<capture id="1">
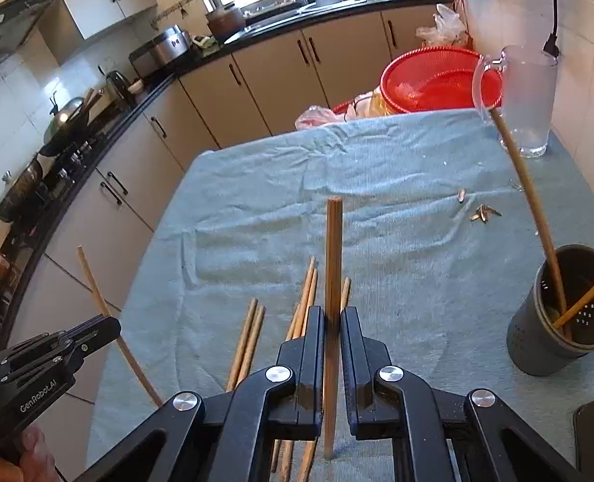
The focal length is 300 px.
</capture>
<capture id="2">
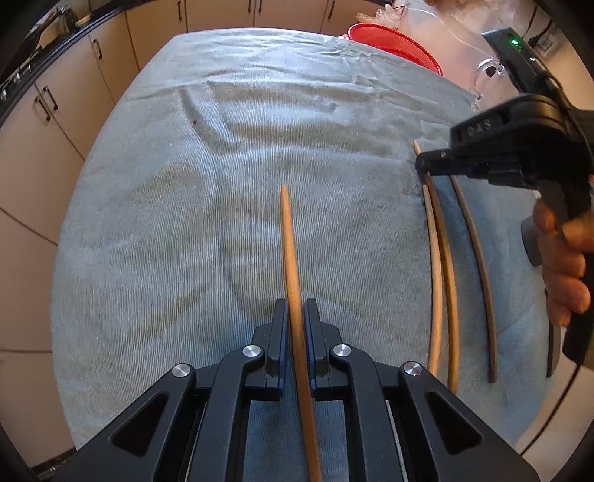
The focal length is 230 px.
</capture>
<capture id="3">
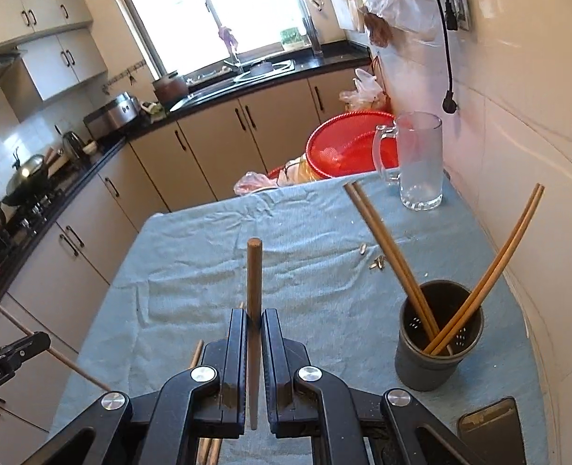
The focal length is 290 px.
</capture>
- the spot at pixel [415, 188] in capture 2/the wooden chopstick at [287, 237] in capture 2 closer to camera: The wooden chopstick at [287, 237] in capture 2.
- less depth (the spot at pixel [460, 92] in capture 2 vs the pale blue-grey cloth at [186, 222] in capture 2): The pale blue-grey cloth at [186, 222] in capture 2.
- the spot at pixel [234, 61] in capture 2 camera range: 20.2 cm.
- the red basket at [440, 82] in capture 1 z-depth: 72.8 cm.
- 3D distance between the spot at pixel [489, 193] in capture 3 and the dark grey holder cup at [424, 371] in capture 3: 47.7 cm.
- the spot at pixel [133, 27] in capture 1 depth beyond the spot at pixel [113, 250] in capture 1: 50.5 cm.
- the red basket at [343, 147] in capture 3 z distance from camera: 96.9 cm.
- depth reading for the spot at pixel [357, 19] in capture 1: 102.7 cm.
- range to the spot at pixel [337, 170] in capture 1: 43.5 cm.
